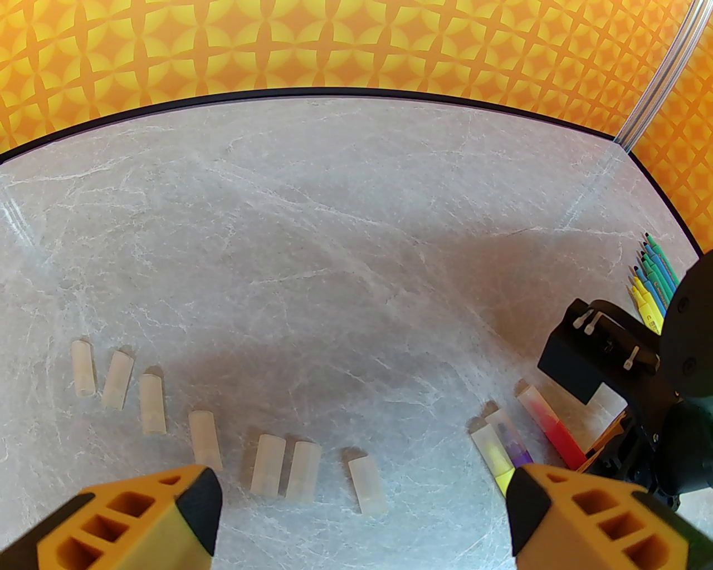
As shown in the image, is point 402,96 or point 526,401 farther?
point 402,96

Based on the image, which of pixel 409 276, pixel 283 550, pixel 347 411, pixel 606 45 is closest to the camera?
pixel 283 550

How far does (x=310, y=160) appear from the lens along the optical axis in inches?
13.39

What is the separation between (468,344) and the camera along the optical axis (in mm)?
265

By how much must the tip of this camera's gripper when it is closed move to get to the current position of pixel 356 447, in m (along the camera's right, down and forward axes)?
(0.006, 0.044, 0.123)

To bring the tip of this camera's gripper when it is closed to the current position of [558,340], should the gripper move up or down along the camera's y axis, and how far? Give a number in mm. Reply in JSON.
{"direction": "up", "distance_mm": 24}

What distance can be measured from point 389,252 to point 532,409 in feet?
0.542

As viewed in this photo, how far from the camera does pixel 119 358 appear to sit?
21.0cm

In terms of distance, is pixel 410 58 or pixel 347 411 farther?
pixel 410 58

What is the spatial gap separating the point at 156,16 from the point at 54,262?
291 mm

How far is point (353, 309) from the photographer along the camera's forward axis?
0.866 ft

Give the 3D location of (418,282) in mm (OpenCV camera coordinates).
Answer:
(49, -13, 286)

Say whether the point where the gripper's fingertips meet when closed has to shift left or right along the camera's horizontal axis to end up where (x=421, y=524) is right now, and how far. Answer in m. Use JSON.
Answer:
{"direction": "right", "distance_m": 0.046}

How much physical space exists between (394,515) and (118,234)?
0.294 meters

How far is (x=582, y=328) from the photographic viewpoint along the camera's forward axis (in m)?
0.178

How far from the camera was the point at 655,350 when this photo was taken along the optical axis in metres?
0.153

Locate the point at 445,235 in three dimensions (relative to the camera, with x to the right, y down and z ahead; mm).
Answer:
(79, -56, 318)

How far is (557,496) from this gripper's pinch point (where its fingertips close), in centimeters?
5.8

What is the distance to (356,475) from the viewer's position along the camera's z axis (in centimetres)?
20.1

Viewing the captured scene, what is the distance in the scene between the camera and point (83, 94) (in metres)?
0.310

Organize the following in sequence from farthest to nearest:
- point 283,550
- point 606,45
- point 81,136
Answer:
point 606,45, point 81,136, point 283,550

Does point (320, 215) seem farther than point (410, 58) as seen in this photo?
No

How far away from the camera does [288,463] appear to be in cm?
19.9

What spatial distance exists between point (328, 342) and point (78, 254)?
22.5cm

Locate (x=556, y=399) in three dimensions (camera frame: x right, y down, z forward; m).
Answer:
(0.158, 0.079, 0.254)

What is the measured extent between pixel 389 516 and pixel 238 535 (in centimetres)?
9.0

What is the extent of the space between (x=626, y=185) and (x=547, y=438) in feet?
1.648
